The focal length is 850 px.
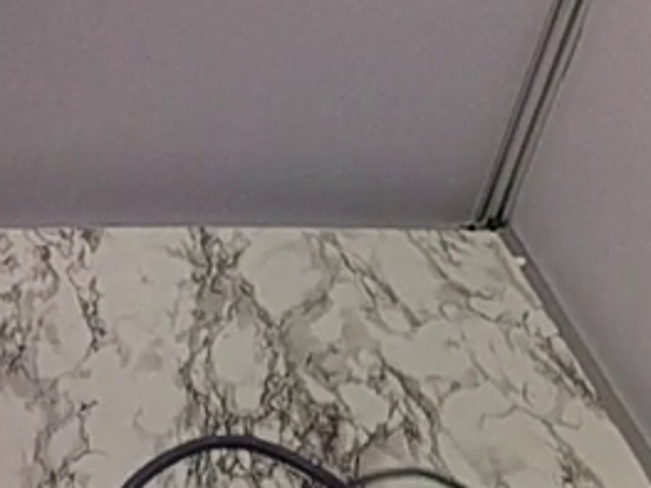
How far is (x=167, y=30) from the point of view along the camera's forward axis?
84.5 cm

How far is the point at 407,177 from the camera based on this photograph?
1.031 meters

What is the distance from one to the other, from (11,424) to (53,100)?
14.13 inches

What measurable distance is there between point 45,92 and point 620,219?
603mm

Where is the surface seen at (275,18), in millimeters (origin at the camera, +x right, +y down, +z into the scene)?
(-55, -232, 867)

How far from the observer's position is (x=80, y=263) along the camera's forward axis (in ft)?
2.699

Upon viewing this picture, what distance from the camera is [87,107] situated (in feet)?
2.858

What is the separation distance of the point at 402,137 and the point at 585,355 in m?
0.330

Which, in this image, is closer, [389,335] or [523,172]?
[389,335]

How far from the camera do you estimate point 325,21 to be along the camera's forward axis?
0.880 meters

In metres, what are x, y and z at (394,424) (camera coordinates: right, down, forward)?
(0.059, 0.155, 0.723)

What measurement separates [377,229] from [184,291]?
31.9cm

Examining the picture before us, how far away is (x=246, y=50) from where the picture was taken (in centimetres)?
88.2

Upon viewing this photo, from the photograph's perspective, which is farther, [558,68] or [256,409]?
[558,68]

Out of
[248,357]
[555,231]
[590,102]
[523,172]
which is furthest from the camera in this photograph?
[523,172]

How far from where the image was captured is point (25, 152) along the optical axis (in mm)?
882

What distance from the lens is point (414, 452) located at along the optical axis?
2.307 feet

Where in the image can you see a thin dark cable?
(283, 454)
